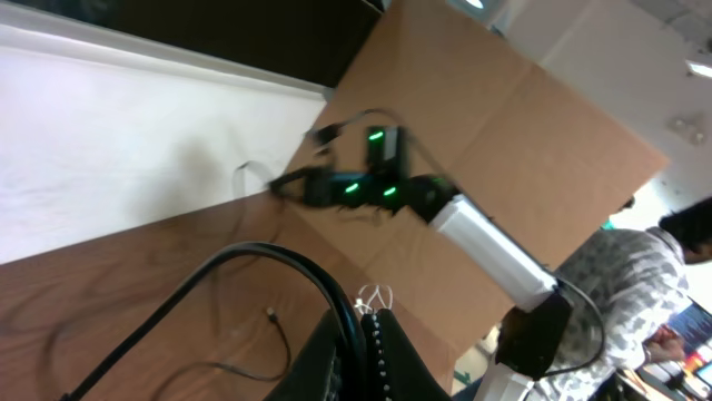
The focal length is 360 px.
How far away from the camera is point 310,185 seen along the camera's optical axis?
54.9 cm

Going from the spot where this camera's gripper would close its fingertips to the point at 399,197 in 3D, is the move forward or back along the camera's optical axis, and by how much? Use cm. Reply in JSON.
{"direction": "forward", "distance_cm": 43.4}

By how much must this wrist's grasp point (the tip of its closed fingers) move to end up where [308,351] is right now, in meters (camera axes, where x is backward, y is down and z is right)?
(0.026, -0.005, -0.009)

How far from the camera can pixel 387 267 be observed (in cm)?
115.3

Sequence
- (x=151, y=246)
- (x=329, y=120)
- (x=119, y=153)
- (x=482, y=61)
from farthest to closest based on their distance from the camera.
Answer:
(x=329, y=120)
(x=482, y=61)
(x=151, y=246)
(x=119, y=153)

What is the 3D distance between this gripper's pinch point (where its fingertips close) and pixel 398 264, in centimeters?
106.6

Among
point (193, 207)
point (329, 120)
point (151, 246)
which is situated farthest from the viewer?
point (329, 120)

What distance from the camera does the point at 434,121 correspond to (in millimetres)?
1021

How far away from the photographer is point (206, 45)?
2.132 feet

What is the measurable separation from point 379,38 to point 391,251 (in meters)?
0.63

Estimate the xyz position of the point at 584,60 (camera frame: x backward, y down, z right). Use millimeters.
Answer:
(-2922, -1143, 1843)

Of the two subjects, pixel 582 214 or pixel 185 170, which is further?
pixel 582 214

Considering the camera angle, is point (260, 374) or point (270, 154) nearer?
point (260, 374)

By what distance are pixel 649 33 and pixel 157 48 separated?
3.54m

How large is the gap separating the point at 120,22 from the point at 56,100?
0.465 ft

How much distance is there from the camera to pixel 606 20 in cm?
281.0

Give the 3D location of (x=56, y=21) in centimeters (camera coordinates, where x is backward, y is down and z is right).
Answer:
(-41.9, -21.0, -35.4)

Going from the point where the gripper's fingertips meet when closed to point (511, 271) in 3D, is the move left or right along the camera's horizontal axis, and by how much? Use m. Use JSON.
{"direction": "right", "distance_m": 0.207}

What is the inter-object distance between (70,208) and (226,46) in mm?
391

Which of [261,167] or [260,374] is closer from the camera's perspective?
[260,374]

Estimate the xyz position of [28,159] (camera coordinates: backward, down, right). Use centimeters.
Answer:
(-46.7, -5.4, -43.1)

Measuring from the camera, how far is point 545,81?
91.5 cm

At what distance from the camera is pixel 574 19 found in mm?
2878

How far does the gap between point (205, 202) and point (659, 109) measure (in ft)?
11.43

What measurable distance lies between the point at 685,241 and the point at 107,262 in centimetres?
160.7

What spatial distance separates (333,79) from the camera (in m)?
1.10

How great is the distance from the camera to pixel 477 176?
1012 mm
